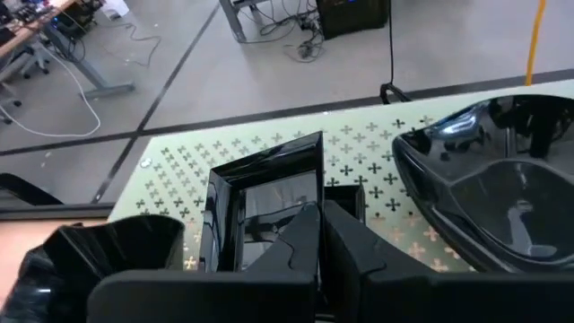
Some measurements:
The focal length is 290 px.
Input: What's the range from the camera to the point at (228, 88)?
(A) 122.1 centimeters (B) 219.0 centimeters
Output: (B)
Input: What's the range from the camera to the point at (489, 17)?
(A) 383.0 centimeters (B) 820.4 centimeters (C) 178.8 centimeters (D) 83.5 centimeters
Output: (C)
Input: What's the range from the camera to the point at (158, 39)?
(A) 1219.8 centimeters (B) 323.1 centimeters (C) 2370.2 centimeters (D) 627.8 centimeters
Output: (B)
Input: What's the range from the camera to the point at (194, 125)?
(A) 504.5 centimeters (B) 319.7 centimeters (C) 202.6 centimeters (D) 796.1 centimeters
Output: (C)
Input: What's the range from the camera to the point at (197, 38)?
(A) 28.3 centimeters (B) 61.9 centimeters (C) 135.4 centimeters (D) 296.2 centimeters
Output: (D)
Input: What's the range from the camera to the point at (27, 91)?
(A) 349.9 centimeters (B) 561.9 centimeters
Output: (A)
